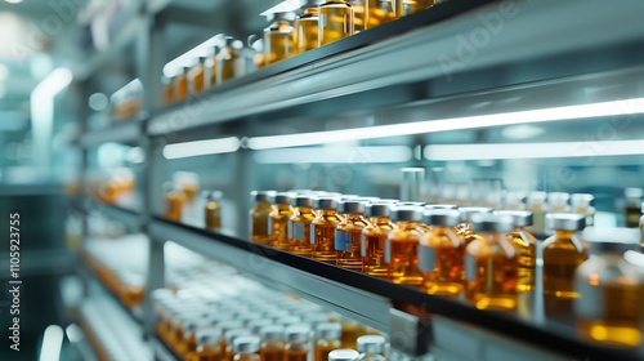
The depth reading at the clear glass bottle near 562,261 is 44.4 centimetres.
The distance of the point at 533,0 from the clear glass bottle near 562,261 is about 15.2 centimetres.
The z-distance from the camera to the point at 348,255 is 53.9 centimetres.
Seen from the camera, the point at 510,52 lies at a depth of 38.8 centimetres.
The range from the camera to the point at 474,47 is 40.3 centimetres.
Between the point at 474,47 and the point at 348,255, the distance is 19.0 centimetres.
